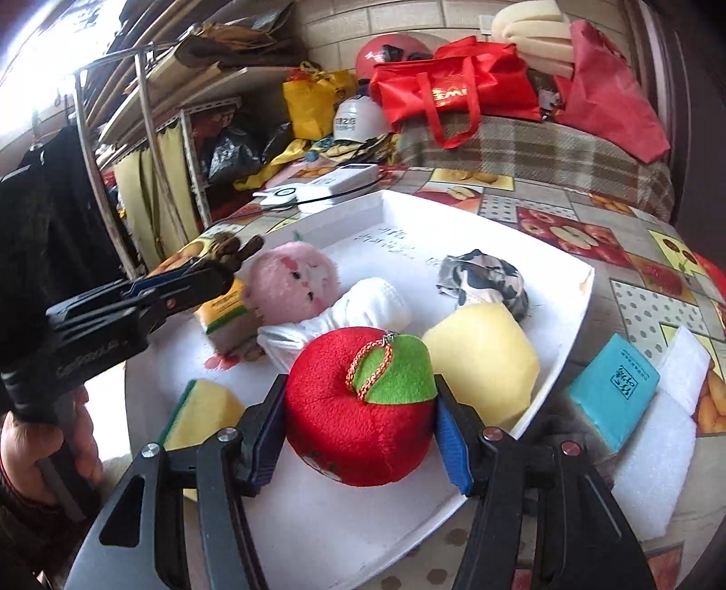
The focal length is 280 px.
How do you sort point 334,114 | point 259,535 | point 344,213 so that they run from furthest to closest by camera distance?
1. point 334,114
2. point 344,213
3. point 259,535

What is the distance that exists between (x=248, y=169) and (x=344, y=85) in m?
0.446

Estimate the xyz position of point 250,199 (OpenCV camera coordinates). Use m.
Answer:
(-0.481, -0.474, 1.098)

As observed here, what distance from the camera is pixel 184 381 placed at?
17.4 cm

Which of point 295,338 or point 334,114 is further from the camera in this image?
point 334,114

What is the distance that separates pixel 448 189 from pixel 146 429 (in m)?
0.490

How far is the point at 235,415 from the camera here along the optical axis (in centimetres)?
11.3

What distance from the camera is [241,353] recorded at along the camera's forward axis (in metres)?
0.190

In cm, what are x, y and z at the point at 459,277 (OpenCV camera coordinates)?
(6.7, -2.0, 18.0)

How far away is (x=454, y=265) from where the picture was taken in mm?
186

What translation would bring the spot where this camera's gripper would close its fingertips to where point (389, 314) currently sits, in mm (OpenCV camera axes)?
(16, -33, 33)

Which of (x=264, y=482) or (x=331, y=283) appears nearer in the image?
(x=264, y=482)

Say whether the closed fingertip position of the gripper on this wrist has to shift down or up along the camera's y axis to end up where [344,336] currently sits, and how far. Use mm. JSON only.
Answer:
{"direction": "up", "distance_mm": 25}

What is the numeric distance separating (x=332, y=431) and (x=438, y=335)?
81mm

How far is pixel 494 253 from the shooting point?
0.226 m

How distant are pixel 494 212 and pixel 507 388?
30.0cm

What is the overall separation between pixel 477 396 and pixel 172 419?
0.143 meters

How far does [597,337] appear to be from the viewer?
159 mm

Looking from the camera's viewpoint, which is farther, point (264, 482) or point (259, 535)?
point (259, 535)

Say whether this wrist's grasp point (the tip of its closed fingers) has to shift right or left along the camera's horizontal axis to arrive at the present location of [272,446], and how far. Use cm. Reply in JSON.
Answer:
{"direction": "left", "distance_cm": 3.0}

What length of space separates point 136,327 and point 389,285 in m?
0.141

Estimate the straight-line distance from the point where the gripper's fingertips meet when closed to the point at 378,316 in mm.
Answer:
45

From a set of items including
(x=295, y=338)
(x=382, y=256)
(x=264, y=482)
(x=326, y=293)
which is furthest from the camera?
(x=382, y=256)

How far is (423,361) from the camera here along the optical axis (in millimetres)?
103

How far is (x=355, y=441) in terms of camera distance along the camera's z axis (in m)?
0.086

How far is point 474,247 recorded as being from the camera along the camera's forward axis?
0.241 m

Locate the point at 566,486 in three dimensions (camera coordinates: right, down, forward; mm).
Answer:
(54, 47, 47)
